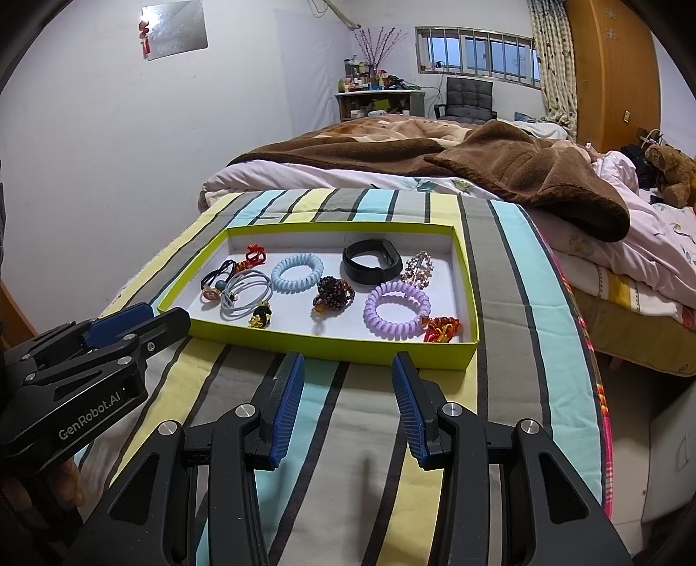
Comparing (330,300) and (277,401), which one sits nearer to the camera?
(277,401)

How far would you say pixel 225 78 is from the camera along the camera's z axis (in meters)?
1.068

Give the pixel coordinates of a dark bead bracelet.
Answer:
(334, 294)

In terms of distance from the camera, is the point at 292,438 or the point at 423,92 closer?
the point at 292,438

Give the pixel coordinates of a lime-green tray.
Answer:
(391, 351)

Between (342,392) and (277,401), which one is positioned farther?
(342,392)

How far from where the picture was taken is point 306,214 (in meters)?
0.379

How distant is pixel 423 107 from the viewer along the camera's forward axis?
2.013 m

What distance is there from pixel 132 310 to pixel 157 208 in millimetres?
1280

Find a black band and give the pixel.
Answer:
[372,261]

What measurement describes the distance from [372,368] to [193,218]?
1.455 meters

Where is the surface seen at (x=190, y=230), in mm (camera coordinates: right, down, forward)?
(-276, -110, 410)

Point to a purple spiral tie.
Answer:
[396,316]

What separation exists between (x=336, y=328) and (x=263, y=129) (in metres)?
1.779

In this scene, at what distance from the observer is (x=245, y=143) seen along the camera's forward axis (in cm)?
141.2

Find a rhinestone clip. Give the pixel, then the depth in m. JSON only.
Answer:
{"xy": [419, 268], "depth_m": 0.250}

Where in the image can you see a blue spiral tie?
[297, 272]

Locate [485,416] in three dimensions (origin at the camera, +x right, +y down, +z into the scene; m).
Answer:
(0.092, 0.082, 0.147)

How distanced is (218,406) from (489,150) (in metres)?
0.781

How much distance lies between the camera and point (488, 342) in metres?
0.189

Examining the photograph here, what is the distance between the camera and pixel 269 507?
0.384 ft

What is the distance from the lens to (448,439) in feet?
0.224

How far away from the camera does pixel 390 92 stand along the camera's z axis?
1.827 meters
